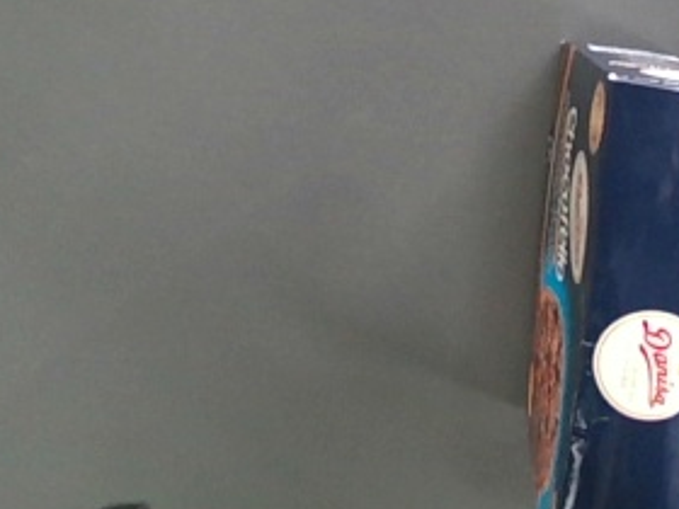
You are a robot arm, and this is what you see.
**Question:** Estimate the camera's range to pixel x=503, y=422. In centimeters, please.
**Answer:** 38.5

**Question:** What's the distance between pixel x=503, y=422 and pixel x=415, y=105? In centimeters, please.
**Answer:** 13.5

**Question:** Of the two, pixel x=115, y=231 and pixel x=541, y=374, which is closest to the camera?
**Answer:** pixel x=541, y=374

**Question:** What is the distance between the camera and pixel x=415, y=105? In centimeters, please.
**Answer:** 35.5

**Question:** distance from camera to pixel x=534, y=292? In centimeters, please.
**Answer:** 36.8

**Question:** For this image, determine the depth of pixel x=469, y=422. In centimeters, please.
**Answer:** 38.7

